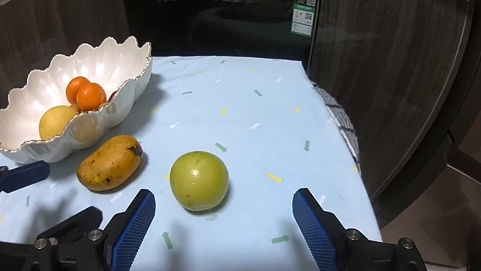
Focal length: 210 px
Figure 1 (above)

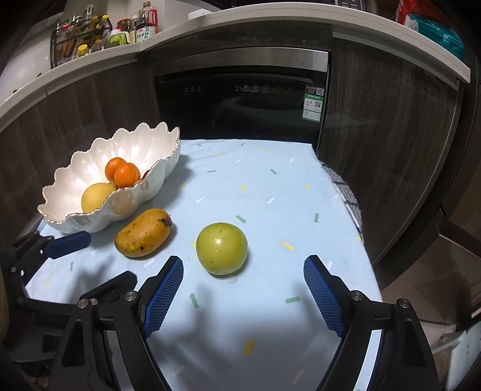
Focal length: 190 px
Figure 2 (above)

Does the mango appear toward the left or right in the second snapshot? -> left
